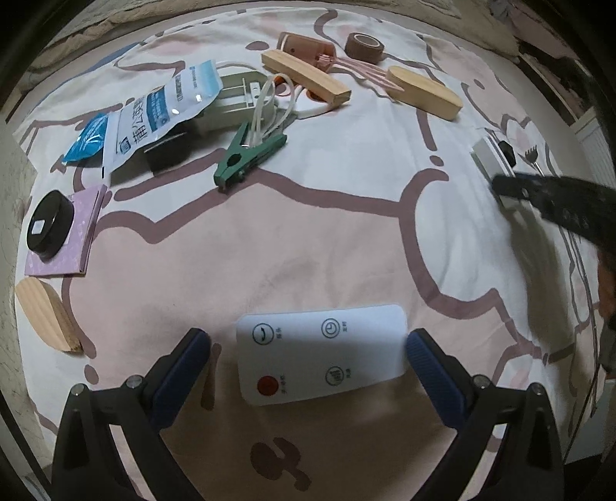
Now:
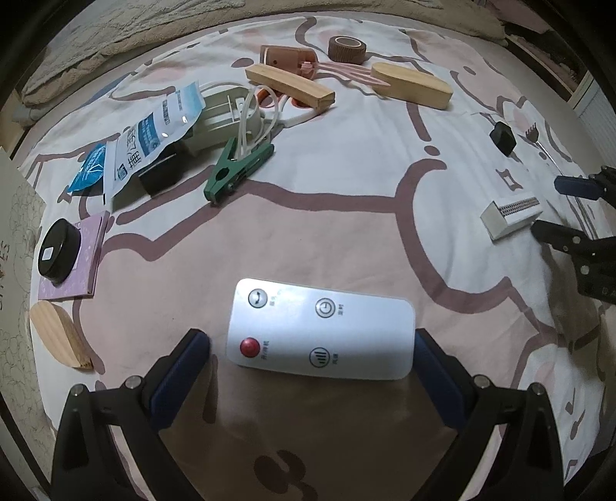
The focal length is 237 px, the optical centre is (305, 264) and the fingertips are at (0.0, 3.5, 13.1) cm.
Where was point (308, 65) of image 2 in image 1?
[326, 59]
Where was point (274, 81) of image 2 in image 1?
[291, 70]
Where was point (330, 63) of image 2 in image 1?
[346, 59]
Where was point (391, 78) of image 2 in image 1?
[405, 84]
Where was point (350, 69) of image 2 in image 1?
[366, 68]
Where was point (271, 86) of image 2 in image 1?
[288, 75]
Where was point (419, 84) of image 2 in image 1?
[431, 93]
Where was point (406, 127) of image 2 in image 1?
[415, 134]
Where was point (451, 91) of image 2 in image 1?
[461, 104]
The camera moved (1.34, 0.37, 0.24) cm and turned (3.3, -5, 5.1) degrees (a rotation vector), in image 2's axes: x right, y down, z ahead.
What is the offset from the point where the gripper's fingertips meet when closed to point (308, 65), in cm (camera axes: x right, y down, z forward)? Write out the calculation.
Match in image 1: (326, 59)
Lens distortion: noticeable, but triangulation still works here
With the camera's turn undone = (326, 59) rotated by (-3.3, 5, -5.1) degrees = (328, 78)
Parallax in x = 328 − 308 = 20 px
Pixels from centre = 328 − 305 = 23 px
Depth = (focal length × move right − pixels from centre × move ahead) ÷ parallax = (237 × 1.34 − 23 × 0.24) ÷ 20 = (317.58 − 5.52) ÷ 20 = 312.06 ÷ 20 = 15.6 cm
Right of the camera ≈ 0.3 cm
Down from the camera ≈ -17.7 cm
From the fingertips = (right, down, depth) − fingertips = (0.3, -17.7, 15.6) − (0.0, 3.5, 13.1) = (0.3, -21.2, 2.5) cm
Would closing now pinch that exact spot? no
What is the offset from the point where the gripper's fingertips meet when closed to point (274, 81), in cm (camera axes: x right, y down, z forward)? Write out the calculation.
Match in image 1: (291, 70)
Lens distortion: noticeable, but triangulation still works here
With the camera's turn undone = (291, 70) rotated by (-3.3, 5, -5.1) degrees = (296, 94)
Parallax in x = 296 − 274 = 22 px
Pixels from centre = 296 − 305 = -9 px
Depth = (focal length × move right − pixels from centre × move ahead) ÷ parallax = (237 × 1.34 − (-9) × 0.24) ÷ 22 = (317.58 − (-2.16)) ÷ 22 = 319.74 ÷ 22 = 14.5 cm
Right of the camera ≈ -2.5 cm
Down from the camera ≈ -14.5 cm
From the fingertips = (right, down, depth) − fingertips = (-2.5, -14.5, 14.5) − (0.0, 3.5, 13.1) = (-2.5, -18.0, 1.4) cm
Would closing now pinch that exact spot? no
